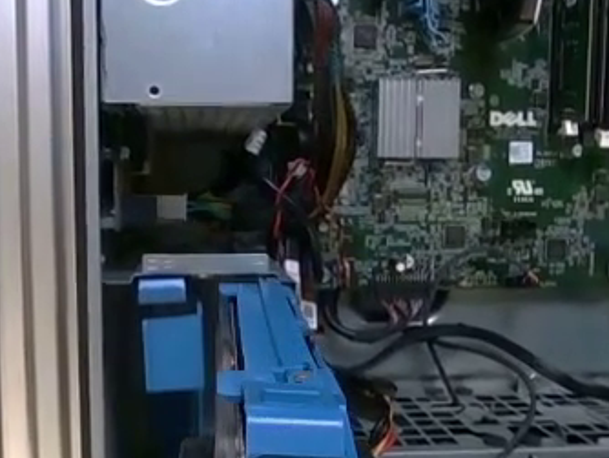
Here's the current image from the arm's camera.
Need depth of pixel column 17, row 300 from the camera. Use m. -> It's about 0.395 meters away.
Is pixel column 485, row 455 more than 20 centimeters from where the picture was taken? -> yes
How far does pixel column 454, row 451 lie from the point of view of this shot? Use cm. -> 33.2 centimeters.
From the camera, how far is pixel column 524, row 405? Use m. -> 0.406 meters or so.
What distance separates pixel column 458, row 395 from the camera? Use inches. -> Roughly 16.5 inches from the viewpoint.
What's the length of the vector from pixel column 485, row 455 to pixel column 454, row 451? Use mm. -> 14 millimeters or so.
